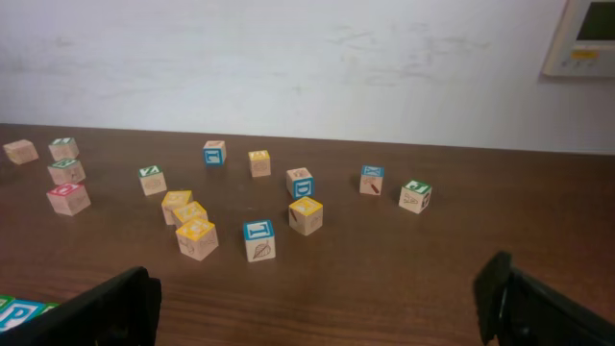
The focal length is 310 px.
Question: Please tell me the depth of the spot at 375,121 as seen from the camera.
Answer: 59.8 cm

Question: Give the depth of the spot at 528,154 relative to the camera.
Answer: 57.0 cm

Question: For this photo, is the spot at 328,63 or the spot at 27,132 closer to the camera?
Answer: the spot at 328,63

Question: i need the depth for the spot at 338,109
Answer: 59.5 cm

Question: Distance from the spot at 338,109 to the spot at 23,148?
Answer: 55.2 cm

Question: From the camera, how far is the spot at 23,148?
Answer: 52.4 cm

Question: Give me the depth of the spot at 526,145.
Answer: 58.5 cm

